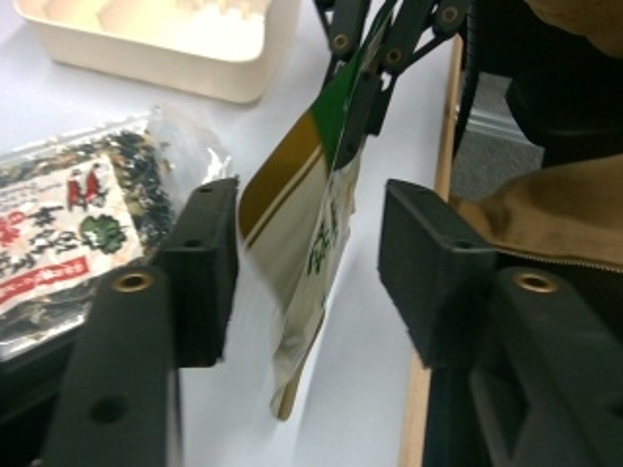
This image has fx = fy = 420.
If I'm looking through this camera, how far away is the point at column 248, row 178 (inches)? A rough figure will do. ~13 inches
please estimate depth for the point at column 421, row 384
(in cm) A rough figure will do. ~26 centimetres
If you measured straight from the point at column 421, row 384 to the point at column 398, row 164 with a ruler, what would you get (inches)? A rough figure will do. ~7 inches
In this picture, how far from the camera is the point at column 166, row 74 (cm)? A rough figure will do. ~35 centimetres
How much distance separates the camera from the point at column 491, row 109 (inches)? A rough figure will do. ~54 inches
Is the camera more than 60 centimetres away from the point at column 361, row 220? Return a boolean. false
